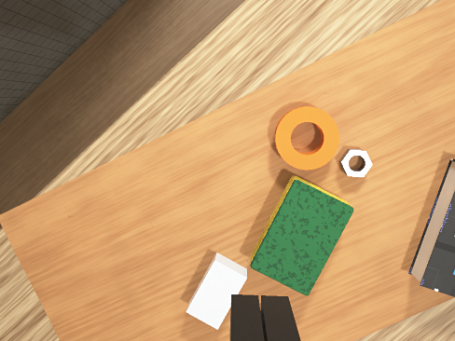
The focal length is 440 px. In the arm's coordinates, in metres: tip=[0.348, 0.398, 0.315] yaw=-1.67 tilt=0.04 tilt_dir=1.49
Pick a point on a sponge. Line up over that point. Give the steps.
Sponge: pixel (300, 235)
Going straight down, the gripper lands at: (252, 173)
Gap right in the picture ≈ 0.046 m
Gap up in the picture ≈ -0.053 m
Picture right, in the arm's axes = (cos(yaw), sin(yaw)) = (cos(-1.67), sin(-1.67)) = (-0.099, -0.995)
Picture up, in the arm's axes = (-sin(yaw), cos(yaw)) = (0.995, -0.099)
Move = gap right * picture right + gap up * picture up = 0.046 * (-0.099, -0.995) + (-0.053) * (0.995, -0.099) = (-0.057, -0.041) m
Goal = tip + move = (0.348, 0.398) + (-0.057, -0.041) = (0.291, 0.357) m
Length of the move = sqrt((-0.057)^2 + (-0.041)^2) = 0.070 m
Lined up before moving (within 0.02 m)? 0.070 >= 0.02, so no
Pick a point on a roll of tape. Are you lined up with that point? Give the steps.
Roll of tape: pixel (322, 149)
Going straight down, the gripper lands at: (252, 173)
Gap right in the picture ≈ 0.064 m
Gap up in the picture ≈ 0.030 m
Picture right, in the arm's axes = (cos(yaw), sin(yaw)) = (cos(-1.67), sin(-1.67)) = (-0.099, -0.995)
Picture up, in the arm's axes = (-sin(yaw), cos(yaw)) = (0.995, -0.099)
Move = gap right * picture right + gap up * picture up = 0.064 * (-0.099, -0.995) + 0.030 * (0.995, -0.099) = (0.024, -0.067) m
Goal = tip + move = (0.348, 0.398) + (0.024, -0.067) = (0.372, 0.331) m
Length of the move = sqrt(0.024^2 + (-0.067)^2) = 0.071 m
Lined up (within 0.02 m)? 0.071 >= 0.02, so no
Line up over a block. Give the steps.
Block: pixel (216, 291)
Going straight down, the gripper lands at: (252, 173)
Gap right in the picture ≈ -0.032 m
Gap up in the picture ≈ -0.115 m
Picture right, in the arm's axes = (cos(yaw), sin(yaw)) = (cos(-1.67), sin(-1.67)) = (-0.099, -0.995)
Picture up, in the arm's axes = (-sin(yaw), cos(yaw)) = (0.995, -0.099)
Move = gap right * picture right + gap up * picture up = -0.032 * (-0.099, -0.995) + (-0.115) * (0.995, -0.099) = (-0.111, 0.043) m
Goal = tip + move = (0.348, 0.398) + (-0.111, 0.043) = (0.237, 0.441) m
Length of the move = sqrt((-0.111)^2 + 0.043^2) = 0.119 m
Lined up before moving (within 0.02 m)? 0.119 >= 0.02, so no
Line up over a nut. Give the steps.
Nut: pixel (363, 167)
Going straight down, the gripper lands at: (252, 173)
Gap right in the picture ≈ 0.107 m
Gap up in the picture ≈ 0.013 m
Picture right, in the arm's axes = (cos(yaw), sin(yaw)) = (cos(-1.67), sin(-1.67)) = (-0.099, -0.995)
Picture up, in the arm's axes = (-sin(yaw), cos(yaw)) = (0.995, -0.099)
Move = gap right * picture right + gap up * picture up = 0.107 * (-0.099, -0.995) + 0.013 * (0.995, -0.099) = (0.002, -0.108) m
Goal = tip + move = (0.348, 0.398) + (0.002, -0.108) = (0.350, 0.290) m
Length of the move = sqrt(0.002^2 + (-0.108)^2) = 0.108 m
Lined up before moving (within 0.02 m)? 0.108 >= 0.02, so no
